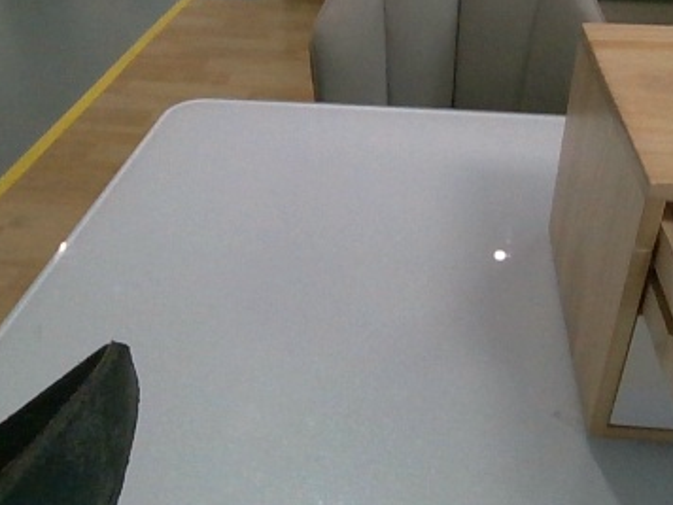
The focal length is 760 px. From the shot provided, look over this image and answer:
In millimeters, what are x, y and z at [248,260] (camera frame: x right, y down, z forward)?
(-82, 6, 714)

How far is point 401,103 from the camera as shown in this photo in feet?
3.748

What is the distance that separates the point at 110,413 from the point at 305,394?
484 millimetres

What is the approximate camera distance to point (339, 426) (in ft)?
1.785

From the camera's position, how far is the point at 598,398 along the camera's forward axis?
0.494m

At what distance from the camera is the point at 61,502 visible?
83mm

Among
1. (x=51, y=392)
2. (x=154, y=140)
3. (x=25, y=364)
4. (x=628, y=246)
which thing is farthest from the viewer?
(x=154, y=140)

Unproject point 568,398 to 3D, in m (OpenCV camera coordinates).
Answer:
(0.171, 0.107, 0.557)

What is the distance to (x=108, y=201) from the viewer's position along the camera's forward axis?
807mm

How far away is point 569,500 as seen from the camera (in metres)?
0.485

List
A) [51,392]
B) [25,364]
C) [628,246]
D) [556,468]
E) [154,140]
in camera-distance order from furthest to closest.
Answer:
[154,140], [25,364], [556,468], [628,246], [51,392]

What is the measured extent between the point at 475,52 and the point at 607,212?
665 mm

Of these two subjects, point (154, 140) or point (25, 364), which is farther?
point (154, 140)

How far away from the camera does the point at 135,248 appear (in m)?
0.731

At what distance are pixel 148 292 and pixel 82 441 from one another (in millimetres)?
605

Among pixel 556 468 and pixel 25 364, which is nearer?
pixel 556 468

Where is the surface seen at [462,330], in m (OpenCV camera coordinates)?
(0.104, 0.064, 0.625)

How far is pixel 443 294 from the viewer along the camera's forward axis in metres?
0.664

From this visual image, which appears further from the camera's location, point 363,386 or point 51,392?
point 363,386

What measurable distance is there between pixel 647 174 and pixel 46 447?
378mm

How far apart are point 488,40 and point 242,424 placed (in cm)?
73.8

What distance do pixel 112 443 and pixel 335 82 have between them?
1.018 m

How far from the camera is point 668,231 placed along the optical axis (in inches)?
15.80
